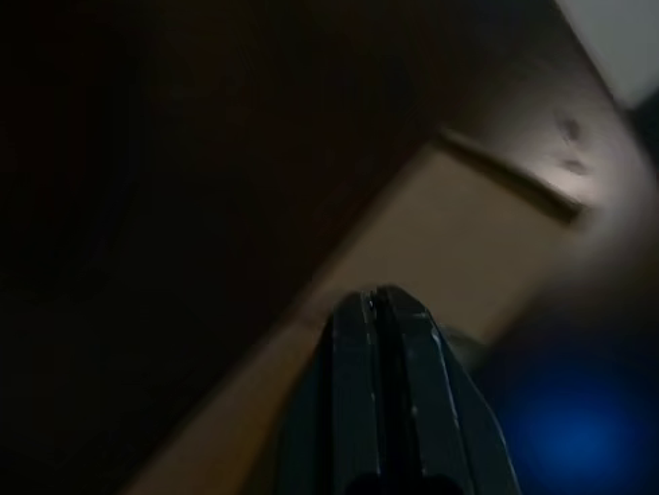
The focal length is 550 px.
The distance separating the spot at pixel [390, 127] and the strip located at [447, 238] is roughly 35 mm.
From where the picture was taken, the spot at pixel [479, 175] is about 136 mm away.
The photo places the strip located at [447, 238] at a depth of 127 mm.
